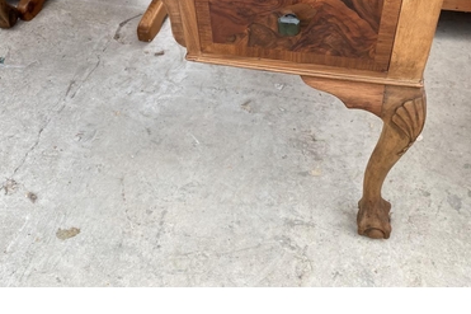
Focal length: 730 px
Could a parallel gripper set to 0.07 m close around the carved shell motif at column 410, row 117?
yes

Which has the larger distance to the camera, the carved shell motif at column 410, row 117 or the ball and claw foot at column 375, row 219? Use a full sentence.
Of the carved shell motif at column 410, row 117 and the ball and claw foot at column 375, row 219, the more remote from the camera is the ball and claw foot.

